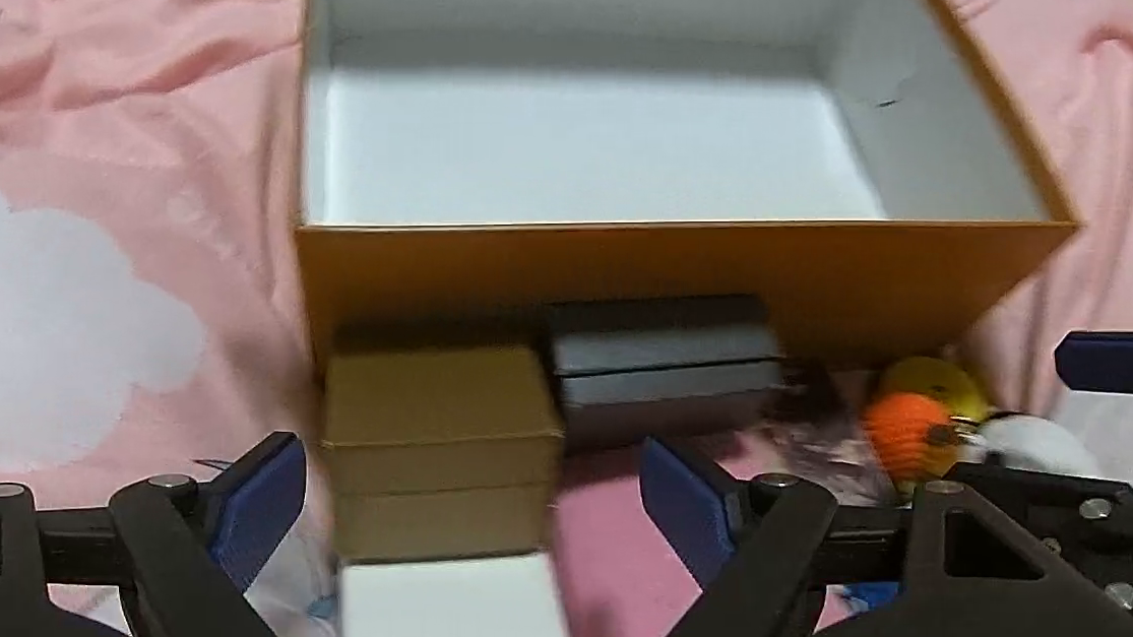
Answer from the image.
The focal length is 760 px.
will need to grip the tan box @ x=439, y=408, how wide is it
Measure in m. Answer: 0.061
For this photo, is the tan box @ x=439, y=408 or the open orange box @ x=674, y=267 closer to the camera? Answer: tan box
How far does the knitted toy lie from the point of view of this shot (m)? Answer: 0.258
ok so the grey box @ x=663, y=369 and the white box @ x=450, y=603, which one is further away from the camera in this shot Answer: grey box
